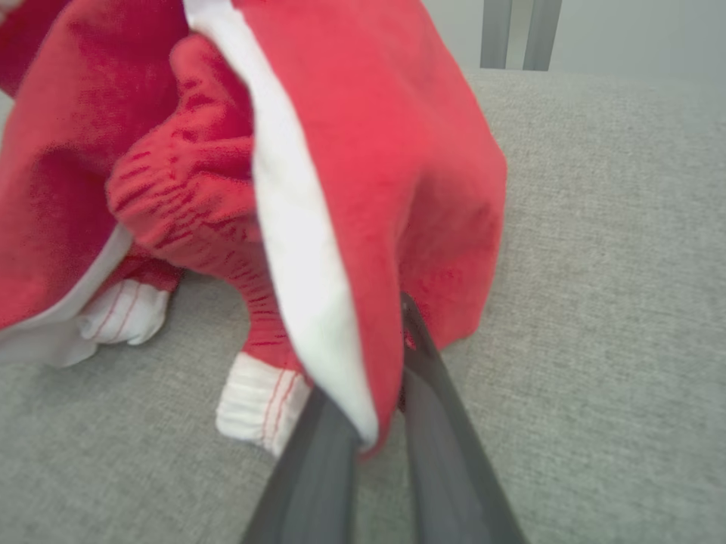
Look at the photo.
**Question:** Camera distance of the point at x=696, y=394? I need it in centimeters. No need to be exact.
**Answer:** 10 centimeters

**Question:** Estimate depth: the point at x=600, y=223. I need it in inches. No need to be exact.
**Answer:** 5 inches

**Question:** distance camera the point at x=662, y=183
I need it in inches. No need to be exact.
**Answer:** 6 inches

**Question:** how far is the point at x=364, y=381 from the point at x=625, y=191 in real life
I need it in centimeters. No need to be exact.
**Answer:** 15 centimeters

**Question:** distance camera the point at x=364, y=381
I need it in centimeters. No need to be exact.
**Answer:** 6 centimeters

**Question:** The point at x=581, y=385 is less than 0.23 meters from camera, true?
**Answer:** Yes

